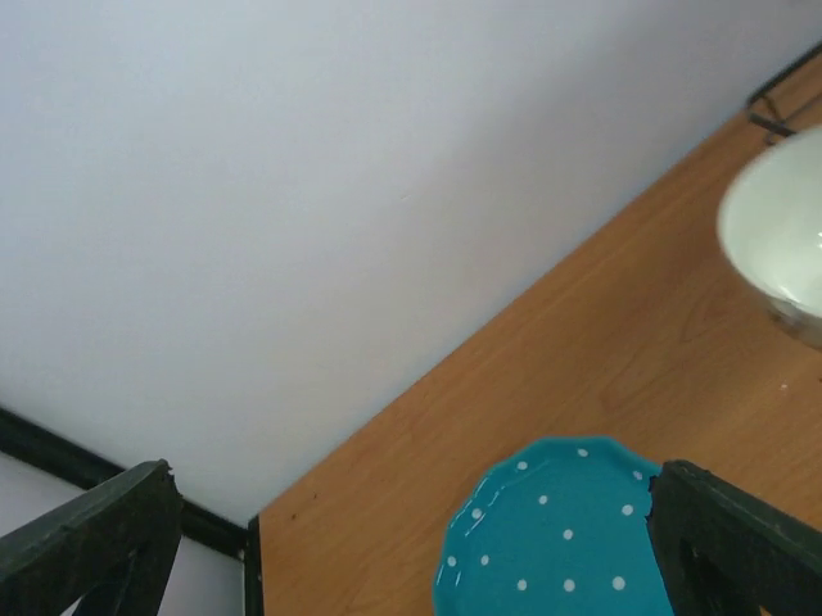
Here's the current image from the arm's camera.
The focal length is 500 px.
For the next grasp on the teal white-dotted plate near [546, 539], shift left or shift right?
Looks like right.
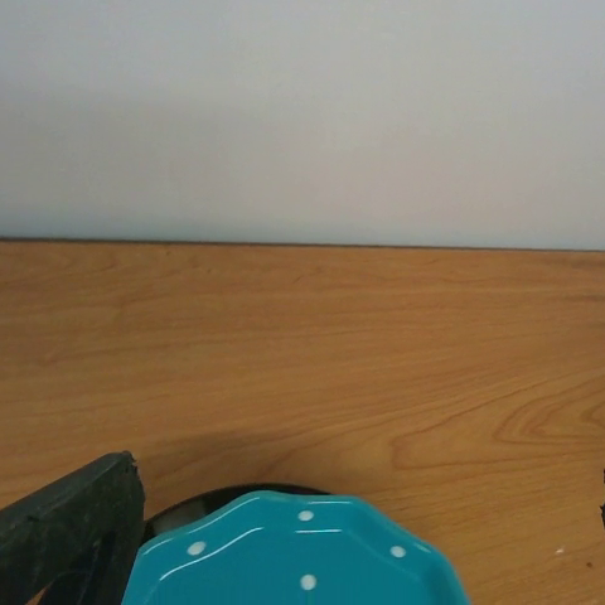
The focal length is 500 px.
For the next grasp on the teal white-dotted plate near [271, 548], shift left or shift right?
Looks like left.
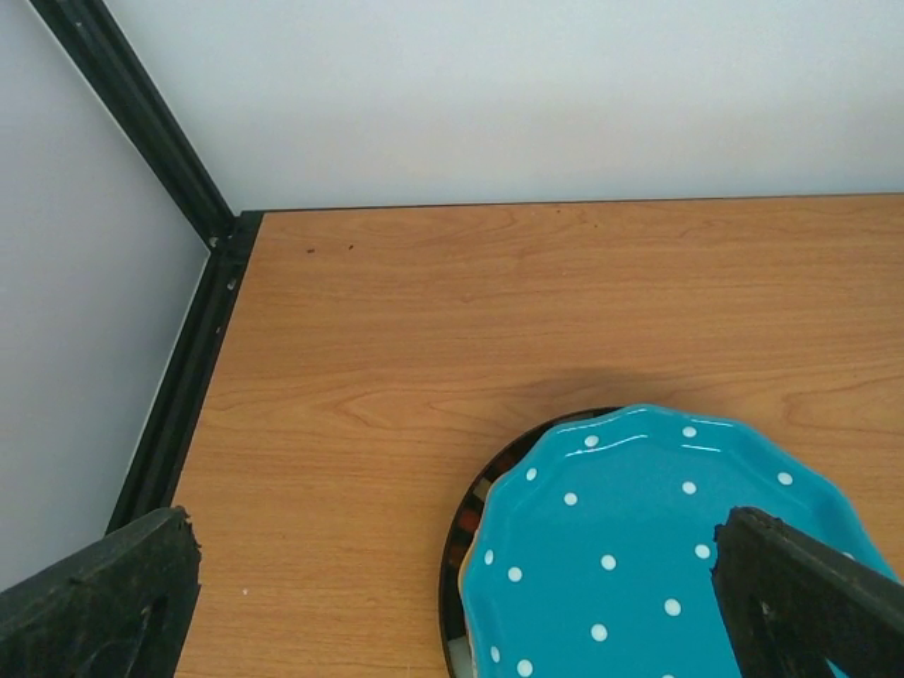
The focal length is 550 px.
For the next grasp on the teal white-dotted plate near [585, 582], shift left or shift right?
Looks like right.
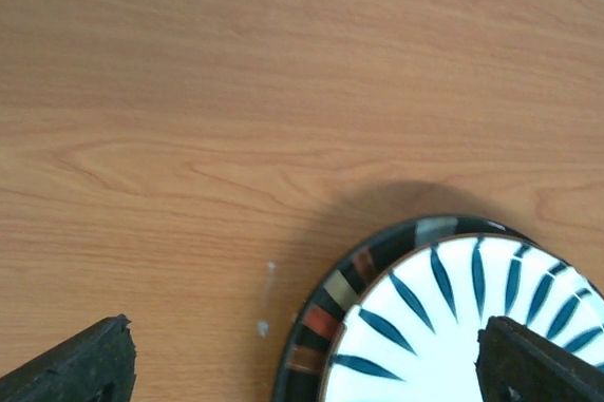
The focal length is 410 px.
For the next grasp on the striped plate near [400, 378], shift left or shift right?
Looks like right.
